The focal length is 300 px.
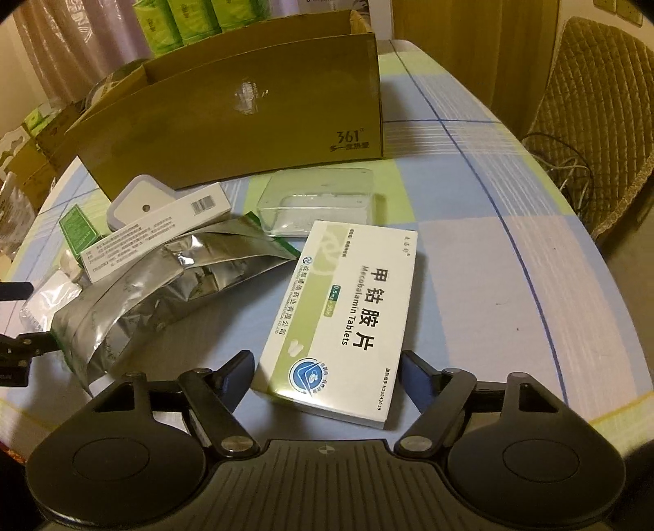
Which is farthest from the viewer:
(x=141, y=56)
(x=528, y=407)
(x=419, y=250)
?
(x=141, y=56)

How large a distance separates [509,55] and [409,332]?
88.3 centimetres

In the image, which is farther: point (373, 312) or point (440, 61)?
point (440, 61)

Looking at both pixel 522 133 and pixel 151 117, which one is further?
pixel 522 133

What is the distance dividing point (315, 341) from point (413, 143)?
0.254 metres

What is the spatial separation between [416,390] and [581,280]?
17.8 cm

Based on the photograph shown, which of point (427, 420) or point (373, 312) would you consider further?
point (373, 312)

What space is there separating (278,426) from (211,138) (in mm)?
252

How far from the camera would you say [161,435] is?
0.054 meters

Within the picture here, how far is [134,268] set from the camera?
0.515ft

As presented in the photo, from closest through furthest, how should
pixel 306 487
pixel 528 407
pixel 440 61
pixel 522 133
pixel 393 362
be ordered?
pixel 306 487, pixel 528 407, pixel 393 362, pixel 440 61, pixel 522 133

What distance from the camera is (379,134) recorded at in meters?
0.258

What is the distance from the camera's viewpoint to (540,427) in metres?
0.053

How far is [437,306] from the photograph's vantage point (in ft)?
0.608

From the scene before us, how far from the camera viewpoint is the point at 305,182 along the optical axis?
0.904 ft

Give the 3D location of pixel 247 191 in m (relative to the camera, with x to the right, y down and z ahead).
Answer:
(-0.077, -0.088, 0.283)

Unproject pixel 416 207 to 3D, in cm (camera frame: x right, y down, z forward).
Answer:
(7.4, -6.1, 23.8)

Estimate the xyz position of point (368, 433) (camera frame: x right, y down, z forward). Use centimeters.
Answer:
(2.2, 8.1, 14.7)

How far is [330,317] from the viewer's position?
143 mm

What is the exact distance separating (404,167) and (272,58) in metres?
0.157

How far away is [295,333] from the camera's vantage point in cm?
14.1

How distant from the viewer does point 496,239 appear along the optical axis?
20.8cm

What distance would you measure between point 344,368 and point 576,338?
0.536 feet
